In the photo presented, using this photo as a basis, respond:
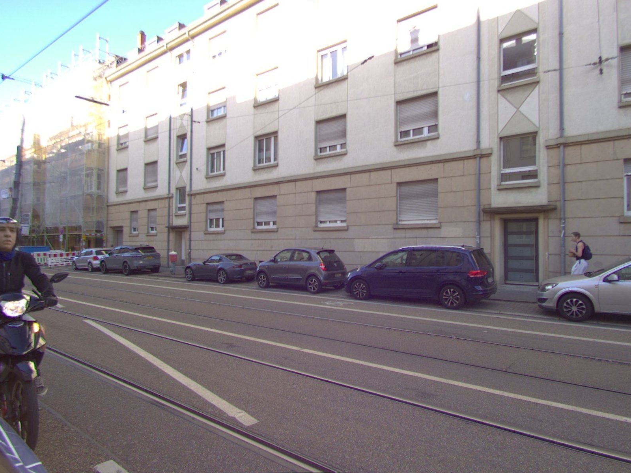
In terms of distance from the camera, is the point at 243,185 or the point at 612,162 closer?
the point at 612,162

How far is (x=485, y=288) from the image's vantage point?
395 inches

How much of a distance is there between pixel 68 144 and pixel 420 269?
105ft

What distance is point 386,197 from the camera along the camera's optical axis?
627 inches

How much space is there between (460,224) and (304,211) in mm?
7277

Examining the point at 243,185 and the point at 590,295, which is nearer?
the point at 590,295

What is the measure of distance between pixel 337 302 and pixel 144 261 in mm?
14251

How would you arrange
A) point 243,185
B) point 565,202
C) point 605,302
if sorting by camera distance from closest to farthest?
point 605,302 → point 565,202 → point 243,185

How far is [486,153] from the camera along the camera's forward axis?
13520 mm

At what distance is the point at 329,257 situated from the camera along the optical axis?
1367 centimetres

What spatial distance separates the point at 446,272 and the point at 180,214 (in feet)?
63.3

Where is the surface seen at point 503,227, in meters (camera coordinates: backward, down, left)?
(-13.49, -0.31, -6.42)

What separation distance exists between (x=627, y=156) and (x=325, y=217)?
35.9 ft

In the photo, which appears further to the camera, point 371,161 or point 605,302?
point 371,161

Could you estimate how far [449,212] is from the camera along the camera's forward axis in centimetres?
1435

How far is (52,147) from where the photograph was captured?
33744 mm

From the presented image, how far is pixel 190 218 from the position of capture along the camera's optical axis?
2416 cm

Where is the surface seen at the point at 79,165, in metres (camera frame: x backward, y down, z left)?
(-30.09, -5.27, 18.08)

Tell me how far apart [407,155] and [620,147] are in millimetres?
6574

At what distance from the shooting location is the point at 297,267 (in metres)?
13.8

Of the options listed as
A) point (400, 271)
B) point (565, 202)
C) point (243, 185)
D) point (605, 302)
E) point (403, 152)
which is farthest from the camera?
point (243, 185)

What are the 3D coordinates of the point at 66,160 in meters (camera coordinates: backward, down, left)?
(-36.35, -6.83, 23.09)

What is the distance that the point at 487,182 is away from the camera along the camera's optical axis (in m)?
13.6
